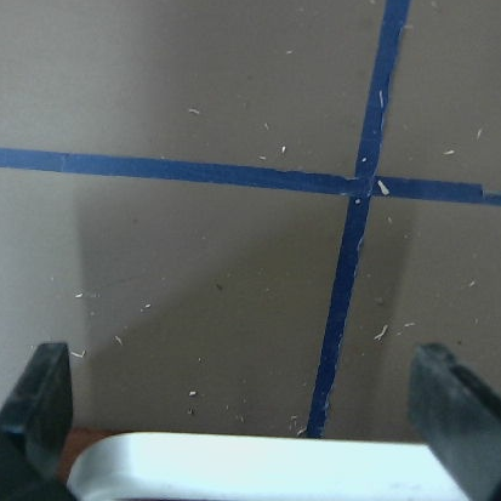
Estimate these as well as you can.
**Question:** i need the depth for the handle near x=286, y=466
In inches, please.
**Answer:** 6.5 inches.

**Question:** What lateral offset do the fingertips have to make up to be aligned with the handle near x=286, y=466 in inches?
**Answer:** Right 0.6 inches.

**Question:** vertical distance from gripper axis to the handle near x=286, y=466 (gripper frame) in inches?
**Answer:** Down 1.4 inches.

